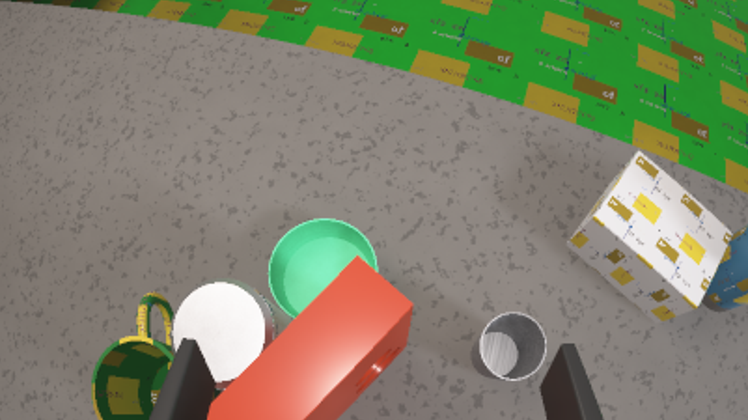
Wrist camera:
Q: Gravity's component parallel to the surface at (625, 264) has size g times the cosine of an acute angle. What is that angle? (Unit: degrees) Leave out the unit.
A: 0
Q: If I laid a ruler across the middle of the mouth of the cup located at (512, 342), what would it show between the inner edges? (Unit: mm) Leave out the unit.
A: 44
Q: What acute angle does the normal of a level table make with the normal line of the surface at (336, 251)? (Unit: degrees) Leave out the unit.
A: 0
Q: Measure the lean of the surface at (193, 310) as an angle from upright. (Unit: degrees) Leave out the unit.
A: 89
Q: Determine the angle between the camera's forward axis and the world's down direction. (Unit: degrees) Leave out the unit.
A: 23
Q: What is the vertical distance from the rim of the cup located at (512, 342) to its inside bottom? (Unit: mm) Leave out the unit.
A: 61
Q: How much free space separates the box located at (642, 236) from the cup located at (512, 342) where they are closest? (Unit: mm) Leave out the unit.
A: 93
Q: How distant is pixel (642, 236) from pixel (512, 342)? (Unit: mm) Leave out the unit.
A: 133
